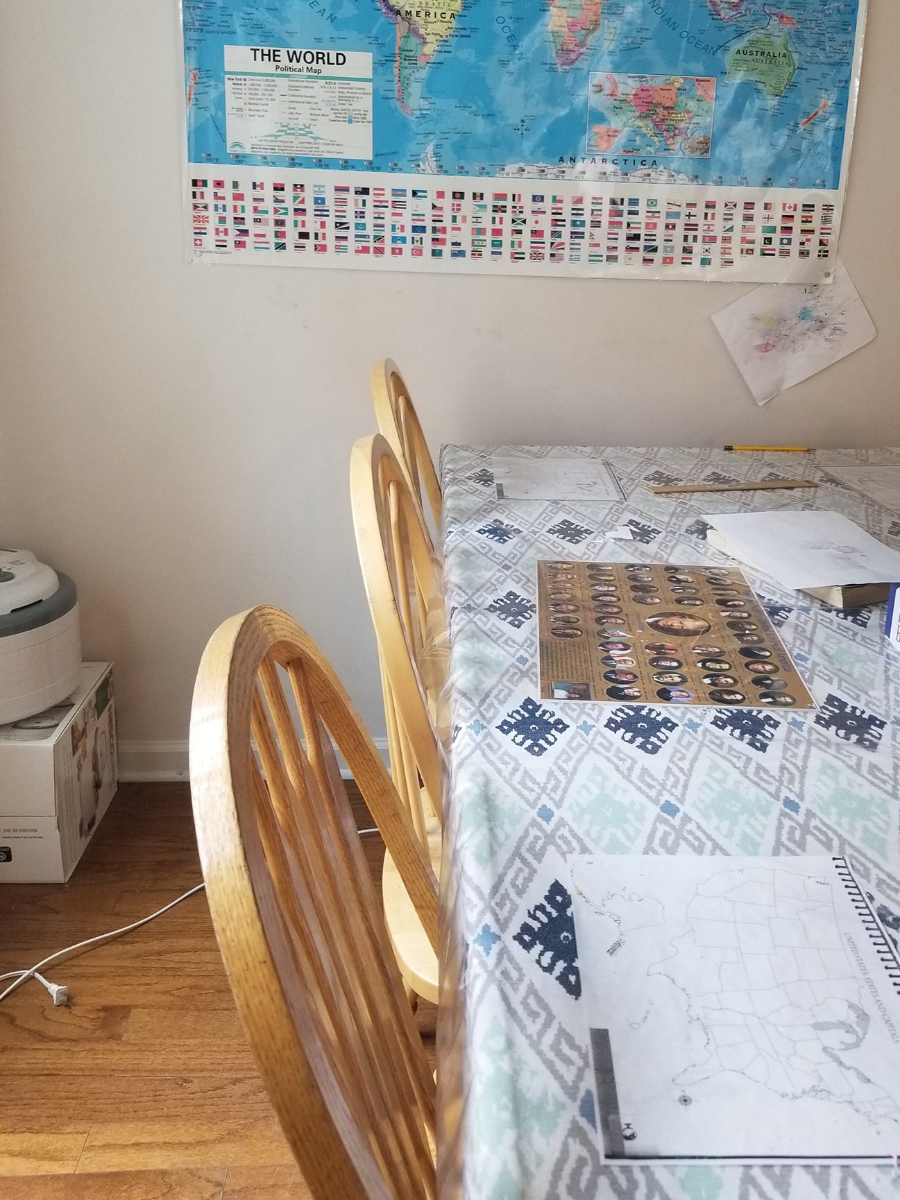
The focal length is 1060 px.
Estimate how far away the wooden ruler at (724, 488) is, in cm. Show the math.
Edges: (650, 489), (818, 485)
Real size ≈ 26.7 cm
Size in pixels = √((818 - 650)² + (489 - 485)²) = 168 px
Distance from the camera = focal length · real size / size in pixels = 1060 · 26.7 / 168 = 168.5 cm
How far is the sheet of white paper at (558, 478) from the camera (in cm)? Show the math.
Edges: (494, 477), (617, 480)
Real size ≈ 19.8 cm
Size in pixels = √((617 - 494)² + (480 - 477)²) = 123 px
Distance from the camera = focal length · real size / size in pixels = 1060 · 19.8 / 123 = 170.6 cm
